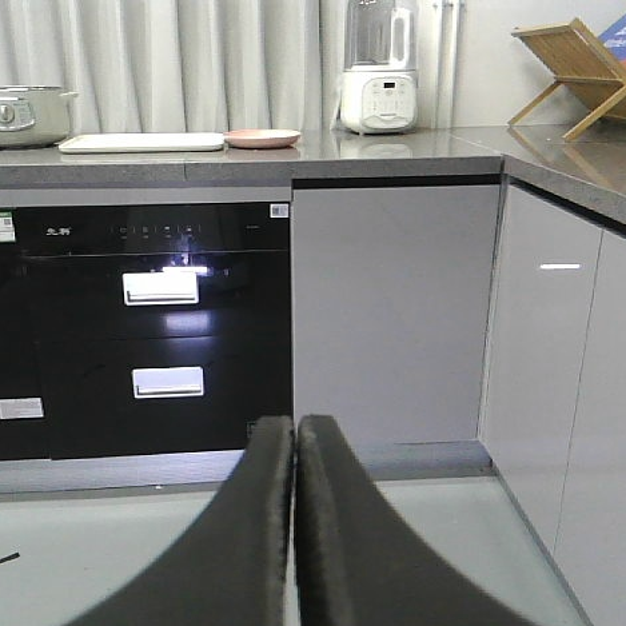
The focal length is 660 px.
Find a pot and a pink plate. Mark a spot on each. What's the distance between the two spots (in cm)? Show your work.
Pot: pixel (2, 116), depth ≈ 153.2 cm
Pink plate: pixel (248, 139), depth ≈ 155.7 cm
Gap across the image ≈ 56.6 cm
Depth gap = 155.7 - 153.2 = 2.5 cm
Straight-line distance = √(gap across the image² + depth gap²) = √(56.6² + 2.5²) = 56.7 cm
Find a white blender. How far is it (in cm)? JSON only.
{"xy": [379, 79], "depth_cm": 176.9}
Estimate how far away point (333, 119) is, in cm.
200.9
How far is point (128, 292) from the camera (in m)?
1.494
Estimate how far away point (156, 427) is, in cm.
162.3
